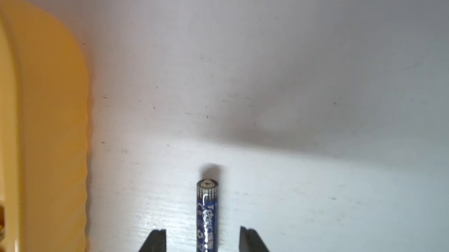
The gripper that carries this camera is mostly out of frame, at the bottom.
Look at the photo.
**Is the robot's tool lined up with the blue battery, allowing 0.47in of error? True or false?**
False.

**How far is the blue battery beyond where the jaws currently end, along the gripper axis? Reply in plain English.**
Roughly 1.1in ahead of the tips.

